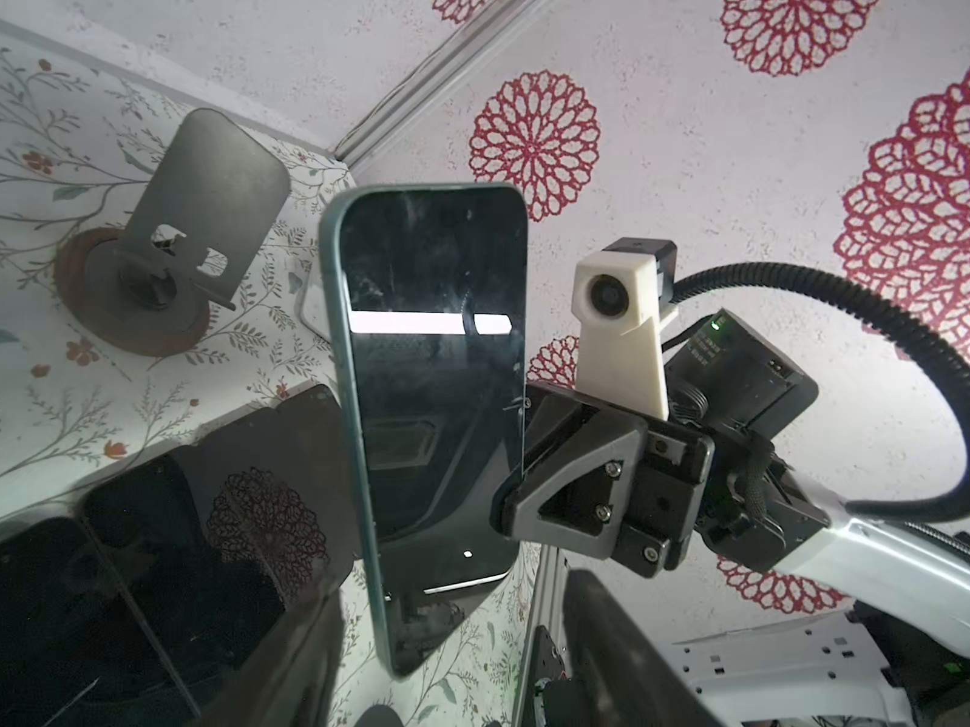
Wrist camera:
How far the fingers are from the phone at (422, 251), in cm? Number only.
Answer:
7.9
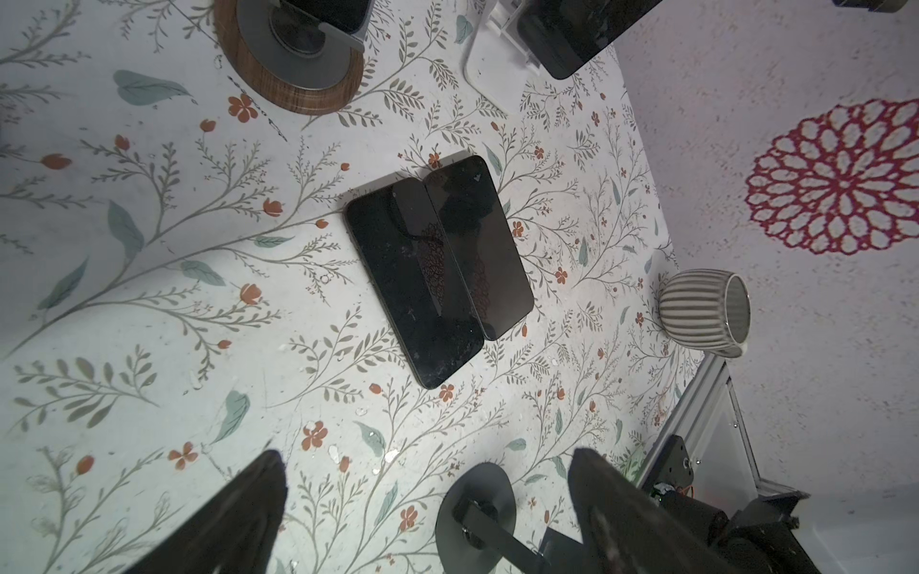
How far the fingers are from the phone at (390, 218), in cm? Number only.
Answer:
17.7
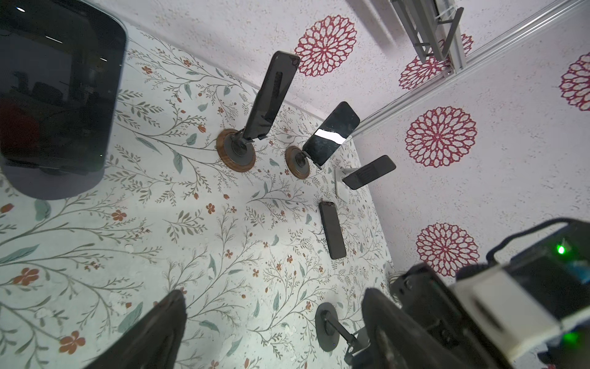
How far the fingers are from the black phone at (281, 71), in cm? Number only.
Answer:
31.3
